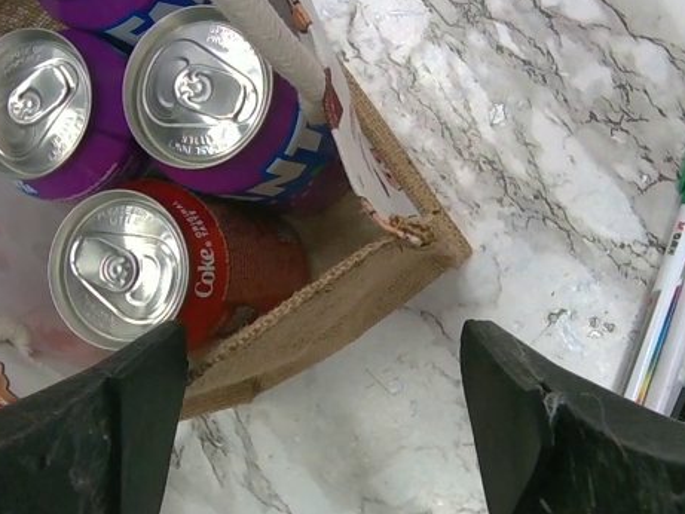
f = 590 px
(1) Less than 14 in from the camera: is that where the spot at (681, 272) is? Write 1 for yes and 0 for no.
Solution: 1
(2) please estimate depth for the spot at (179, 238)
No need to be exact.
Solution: About 8 in from the camera.
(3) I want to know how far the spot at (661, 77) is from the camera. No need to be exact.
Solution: Somewhere near 10 in.
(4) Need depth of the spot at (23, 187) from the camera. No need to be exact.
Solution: It's about 9 in away.
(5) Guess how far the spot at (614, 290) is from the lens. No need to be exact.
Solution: 10 in from the camera.
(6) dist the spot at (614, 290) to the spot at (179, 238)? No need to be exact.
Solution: Close to 8 in.
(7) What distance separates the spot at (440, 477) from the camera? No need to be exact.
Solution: Roughly 11 in from the viewpoint.
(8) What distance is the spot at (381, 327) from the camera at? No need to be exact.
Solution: That's 11 in.
